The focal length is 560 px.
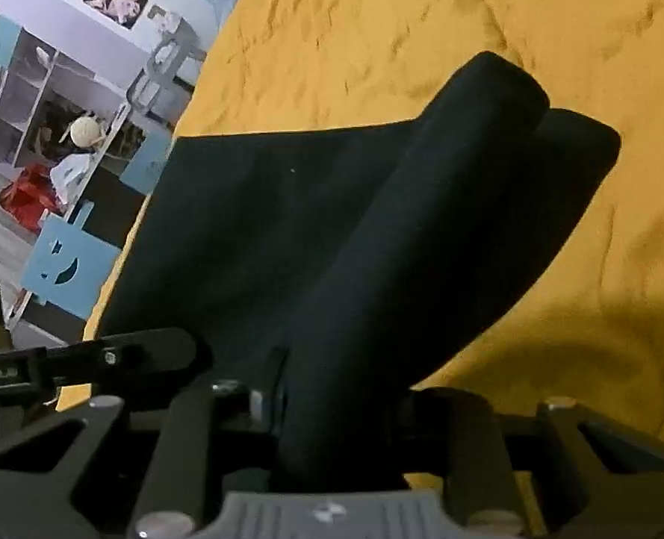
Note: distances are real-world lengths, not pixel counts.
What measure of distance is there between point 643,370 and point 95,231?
2.78 meters

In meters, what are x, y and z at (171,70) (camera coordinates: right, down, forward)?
(-0.650, -0.793, 2.077)

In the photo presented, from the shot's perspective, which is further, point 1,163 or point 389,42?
point 1,163

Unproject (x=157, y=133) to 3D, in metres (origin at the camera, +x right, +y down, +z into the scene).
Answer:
(-0.754, -0.581, 2.277)

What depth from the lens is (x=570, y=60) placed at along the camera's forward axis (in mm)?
387

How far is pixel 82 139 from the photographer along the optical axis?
229.6 centimetres

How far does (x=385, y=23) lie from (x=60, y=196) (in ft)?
7.77

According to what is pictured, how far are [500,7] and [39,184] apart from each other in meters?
2.99

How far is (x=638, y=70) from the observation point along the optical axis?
320 mm

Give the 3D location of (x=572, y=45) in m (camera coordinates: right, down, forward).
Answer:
(0.195, -0.178, 0.393)

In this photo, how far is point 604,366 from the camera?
245 mm

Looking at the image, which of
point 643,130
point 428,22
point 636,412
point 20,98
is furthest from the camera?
point 20,98

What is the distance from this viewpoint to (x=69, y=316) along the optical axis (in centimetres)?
249.9

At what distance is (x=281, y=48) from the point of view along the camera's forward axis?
1.25 meters

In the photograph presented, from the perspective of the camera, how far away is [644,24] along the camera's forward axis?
0.33 meters

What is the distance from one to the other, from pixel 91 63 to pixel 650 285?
2.55 m

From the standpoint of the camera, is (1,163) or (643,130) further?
(1,163)

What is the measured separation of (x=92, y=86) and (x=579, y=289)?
8.591 ft

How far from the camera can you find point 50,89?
100.11 inches

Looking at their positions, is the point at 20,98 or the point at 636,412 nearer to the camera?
the point at 636,412

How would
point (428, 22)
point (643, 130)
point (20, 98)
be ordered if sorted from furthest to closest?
point (20, 98) > point (428, 22) > point (643, 130)

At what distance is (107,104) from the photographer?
2.54 m

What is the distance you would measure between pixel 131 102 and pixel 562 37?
210.2 cm
